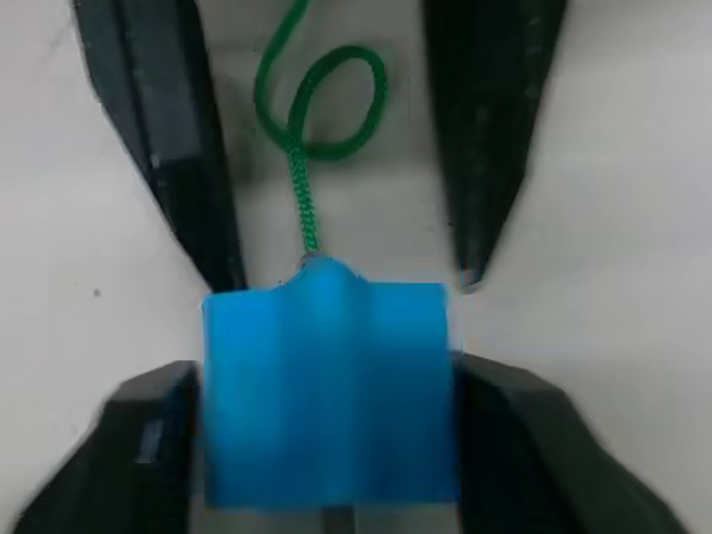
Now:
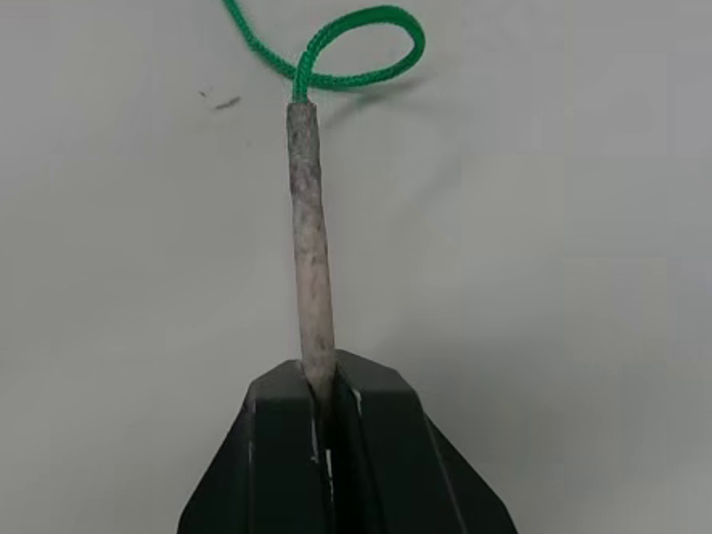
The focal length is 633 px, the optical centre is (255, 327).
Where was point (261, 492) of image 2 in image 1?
on the gripper
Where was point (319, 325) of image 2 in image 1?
moved
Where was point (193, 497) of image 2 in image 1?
on the gripper
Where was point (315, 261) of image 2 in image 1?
moved
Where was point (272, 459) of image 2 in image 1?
on the gripper
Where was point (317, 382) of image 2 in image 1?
on the gripper
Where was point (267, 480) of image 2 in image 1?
on the gripper
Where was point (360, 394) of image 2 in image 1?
on the gripper
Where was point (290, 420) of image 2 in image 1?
on the gripper
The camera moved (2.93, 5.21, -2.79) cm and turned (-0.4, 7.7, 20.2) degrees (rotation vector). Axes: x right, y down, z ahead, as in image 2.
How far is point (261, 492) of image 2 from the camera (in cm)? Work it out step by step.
In image 1: it moves with the camera, so can't triangulate
Depth by eye ≈ 6.3 cm
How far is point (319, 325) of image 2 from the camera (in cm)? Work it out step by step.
In image 1: it moved, so can't triangulate
Depth by eye ≈ 8.9 cm
